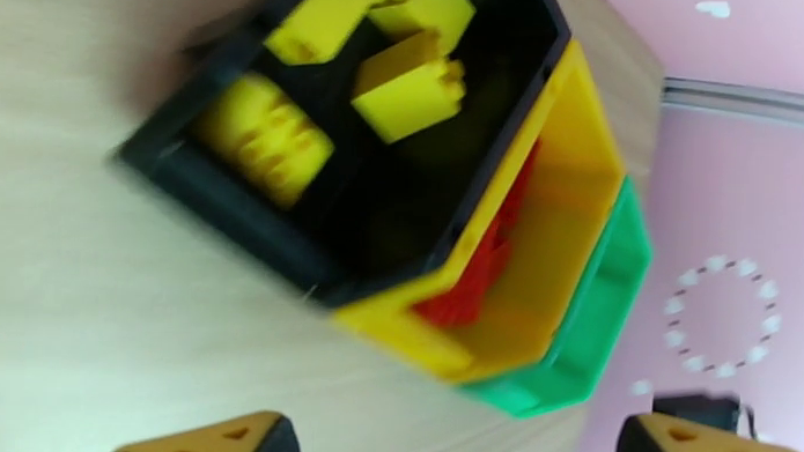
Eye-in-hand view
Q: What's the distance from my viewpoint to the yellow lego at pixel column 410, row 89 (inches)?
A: The depth is 8.6 inches.
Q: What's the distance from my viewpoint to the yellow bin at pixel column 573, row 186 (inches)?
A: The depth is 12.8 inches.
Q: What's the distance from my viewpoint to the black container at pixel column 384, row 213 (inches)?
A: The depth is 8.6 inches.
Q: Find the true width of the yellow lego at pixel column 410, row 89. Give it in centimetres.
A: I'd estimate 5.3 centimetres.
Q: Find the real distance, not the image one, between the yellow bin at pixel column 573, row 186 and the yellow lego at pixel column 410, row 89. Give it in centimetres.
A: Close to 15.4 centimetres.
